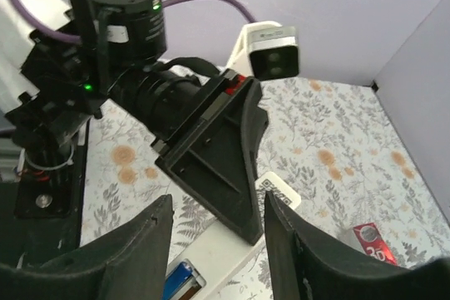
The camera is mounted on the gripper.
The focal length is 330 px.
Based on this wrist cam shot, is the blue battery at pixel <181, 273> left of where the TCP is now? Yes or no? yes
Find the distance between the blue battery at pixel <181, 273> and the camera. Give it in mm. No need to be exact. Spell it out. two hundred twenty-two millimetres
